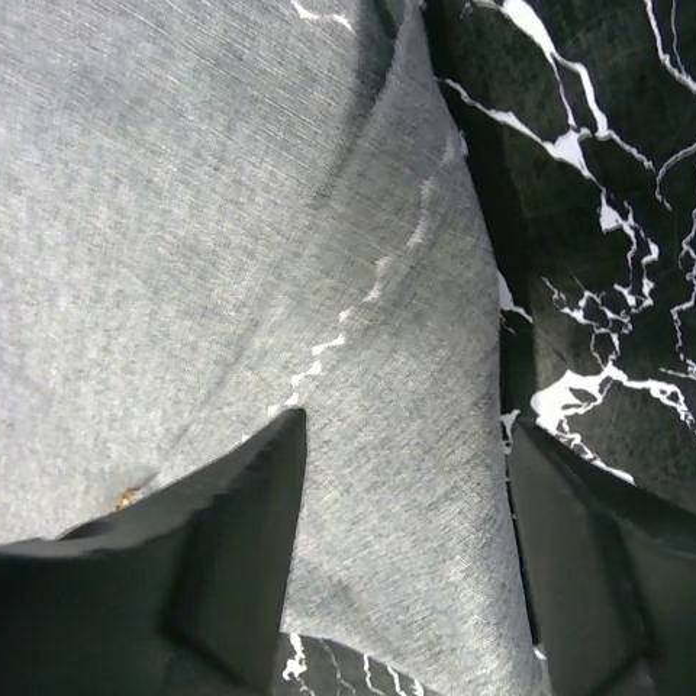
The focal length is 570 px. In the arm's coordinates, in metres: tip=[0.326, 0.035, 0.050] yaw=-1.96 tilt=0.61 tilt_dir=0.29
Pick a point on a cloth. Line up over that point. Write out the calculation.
Cloth: at (210, 218)
Spot straight below the gripper: (440, 383)
Offset right in the image ≈ -0.087 m
Offset up in the image ≈ 0.043 m
Image right, in the arm's axes = (cos(yaw), sin(yaw)) = (cos(-1.96), sin(-1.96)) = (-0.379, -0.925)
Image up, in the arm's axes = (-sin(yaw), cos(yaw)) = (0.925, -0.379)
Move = offset right × image right + offset up × image up = -0.087 × (-0.379, -0.925) + 0.043 × (0.925, -0.379) = (0.073, 0.064) m
Goal = tip + move = (0.326, 0.035) + (0.073, 0.064) = (0.399, 0.099) m
Length of the move = √(0.073² + 0.064²) = 0.097 m
Lined up to begin with (within 0.02 m)? 0.097 ≥ 0.02, so no
